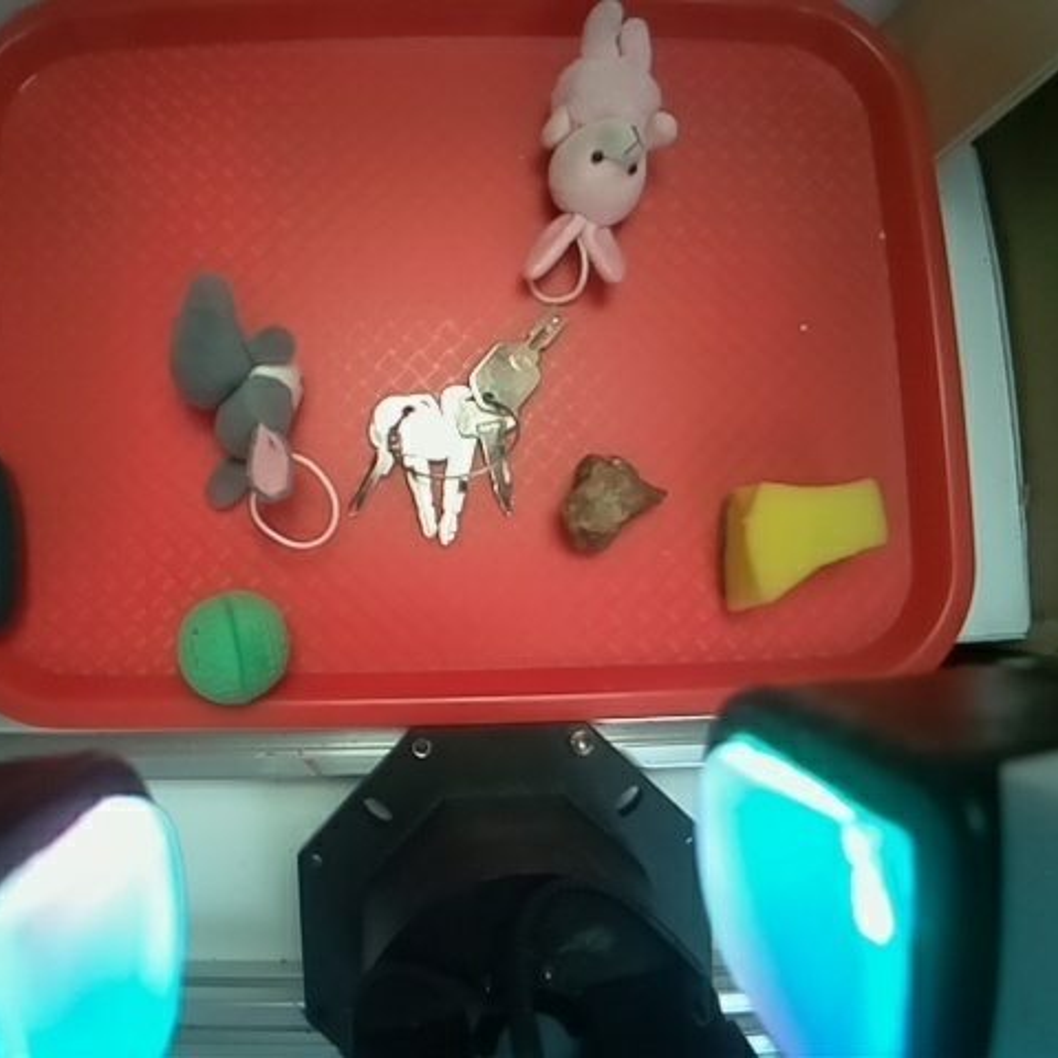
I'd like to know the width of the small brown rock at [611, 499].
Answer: That'd be about 3.2 cm.
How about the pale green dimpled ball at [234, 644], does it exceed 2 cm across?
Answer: Yes.
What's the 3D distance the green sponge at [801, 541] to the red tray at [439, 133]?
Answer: It comes to 21.8 cm.
